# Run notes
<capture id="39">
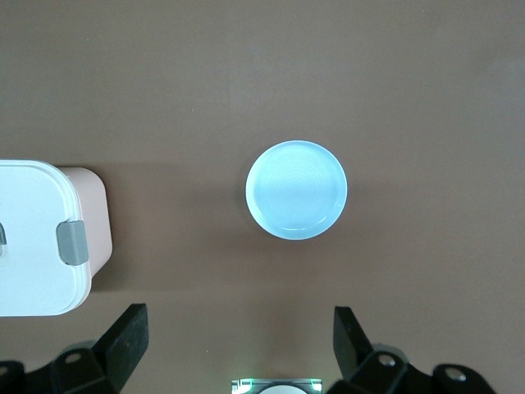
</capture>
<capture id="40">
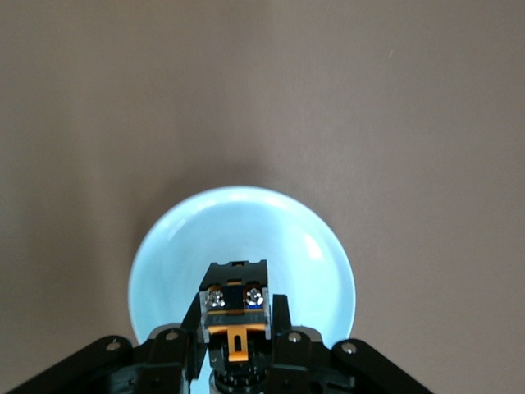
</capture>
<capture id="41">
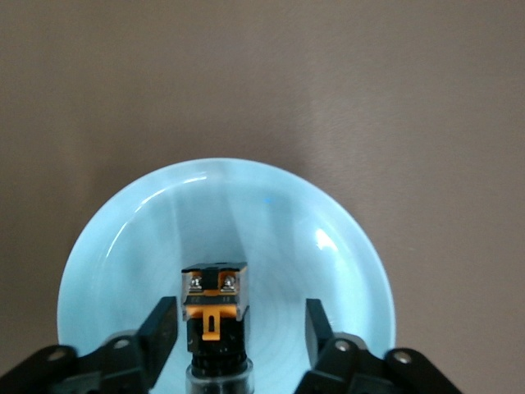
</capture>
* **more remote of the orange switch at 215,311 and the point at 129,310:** the point at 129,310
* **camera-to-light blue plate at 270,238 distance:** 17.8 centimetres
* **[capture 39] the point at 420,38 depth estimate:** 53.7 centimetres
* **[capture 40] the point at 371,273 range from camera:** 26.8 centimetres
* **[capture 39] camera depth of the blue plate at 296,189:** 58.9 centimetres
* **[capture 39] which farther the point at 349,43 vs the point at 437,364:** the point at 437,364
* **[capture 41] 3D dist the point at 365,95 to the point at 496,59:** 7.2 centimetres
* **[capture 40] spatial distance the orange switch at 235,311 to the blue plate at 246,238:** 13.8 centimetres
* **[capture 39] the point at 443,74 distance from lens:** 54.9 centimetres
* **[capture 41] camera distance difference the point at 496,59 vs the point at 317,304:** 2.5 centimetres
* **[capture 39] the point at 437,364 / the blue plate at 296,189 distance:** 49.2 centimetres
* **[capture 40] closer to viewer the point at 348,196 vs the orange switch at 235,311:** the orange switch at 235,311
